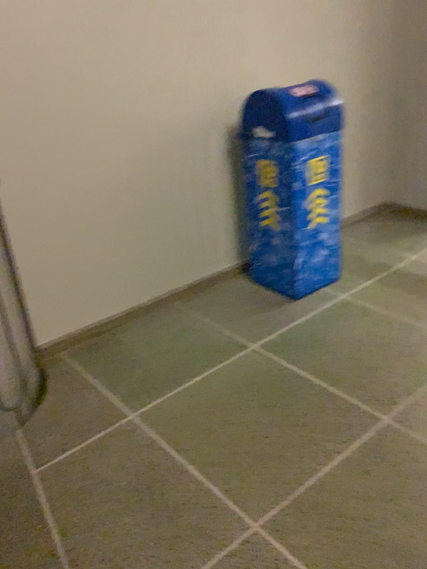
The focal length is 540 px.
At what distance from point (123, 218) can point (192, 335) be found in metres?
0.68

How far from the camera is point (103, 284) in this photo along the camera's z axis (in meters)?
2.76

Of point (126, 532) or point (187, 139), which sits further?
point (187, 139)

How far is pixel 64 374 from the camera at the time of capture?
2507 millimetres

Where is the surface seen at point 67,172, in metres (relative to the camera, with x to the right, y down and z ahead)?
(-0.66, -0.51, 2.46)

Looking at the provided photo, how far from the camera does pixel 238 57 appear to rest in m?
2.84

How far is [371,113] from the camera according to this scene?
3.61m

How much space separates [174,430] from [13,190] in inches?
48.9

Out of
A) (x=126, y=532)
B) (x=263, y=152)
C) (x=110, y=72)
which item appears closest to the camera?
(x=126, y=532)

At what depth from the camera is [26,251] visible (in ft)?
8.18

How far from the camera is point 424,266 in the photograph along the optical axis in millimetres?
3117

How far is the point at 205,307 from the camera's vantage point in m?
2.93

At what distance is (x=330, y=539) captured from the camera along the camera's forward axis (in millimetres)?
1593

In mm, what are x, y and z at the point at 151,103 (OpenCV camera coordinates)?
(-294, -860, 2563)

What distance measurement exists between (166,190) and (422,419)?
1.65 meters

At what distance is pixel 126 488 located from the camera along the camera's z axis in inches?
72.7

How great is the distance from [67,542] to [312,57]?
9.06ft

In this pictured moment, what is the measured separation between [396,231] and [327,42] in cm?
130

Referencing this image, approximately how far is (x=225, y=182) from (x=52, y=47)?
110 cm

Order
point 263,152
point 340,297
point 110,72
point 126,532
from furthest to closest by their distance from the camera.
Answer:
1. point 340,297
2. point 263,152
3. point 110,72
4. point 126,532

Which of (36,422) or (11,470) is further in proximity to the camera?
(36,422)

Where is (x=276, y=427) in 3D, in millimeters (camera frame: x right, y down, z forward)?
(237, 537, 2044)

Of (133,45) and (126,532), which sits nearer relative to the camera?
(126,532)
